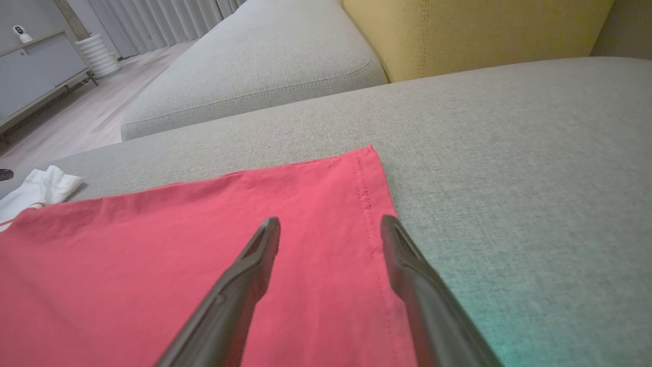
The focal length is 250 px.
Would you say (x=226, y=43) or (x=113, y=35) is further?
(x=113, y=35)

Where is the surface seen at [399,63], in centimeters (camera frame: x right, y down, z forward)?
(13.0, -25.0, 44.3)

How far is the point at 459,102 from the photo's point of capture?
8.63 inches

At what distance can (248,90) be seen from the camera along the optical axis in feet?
1.503

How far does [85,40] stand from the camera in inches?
91.90

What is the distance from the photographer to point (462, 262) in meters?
0.116

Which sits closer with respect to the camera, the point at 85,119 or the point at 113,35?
the point at 85,119

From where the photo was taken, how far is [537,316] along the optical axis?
9.7 centimetres

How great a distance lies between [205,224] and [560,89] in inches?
12.31

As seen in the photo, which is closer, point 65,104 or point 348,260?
point 348,260

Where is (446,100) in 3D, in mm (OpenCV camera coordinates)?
(110, -95, 227)

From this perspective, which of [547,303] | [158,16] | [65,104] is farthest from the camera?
[158,16]

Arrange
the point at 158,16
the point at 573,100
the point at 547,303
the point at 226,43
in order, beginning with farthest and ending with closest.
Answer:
the point at 158,16, the point at 226,43, the point at 573,100, the point at 547,303

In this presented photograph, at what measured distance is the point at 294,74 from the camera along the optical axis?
45.6cm

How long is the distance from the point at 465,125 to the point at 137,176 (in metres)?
0.283

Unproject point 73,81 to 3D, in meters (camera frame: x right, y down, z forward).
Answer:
(-2.335, -1.131, 2.195)

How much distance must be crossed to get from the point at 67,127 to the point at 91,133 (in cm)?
43.6

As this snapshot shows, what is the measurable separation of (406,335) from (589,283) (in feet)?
0.271

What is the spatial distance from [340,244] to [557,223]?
0.109 meters

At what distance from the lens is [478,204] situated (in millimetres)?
136

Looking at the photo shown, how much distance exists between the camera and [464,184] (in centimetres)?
14.7

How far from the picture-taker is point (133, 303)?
127 millimetres

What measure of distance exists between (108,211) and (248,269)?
0.165 m
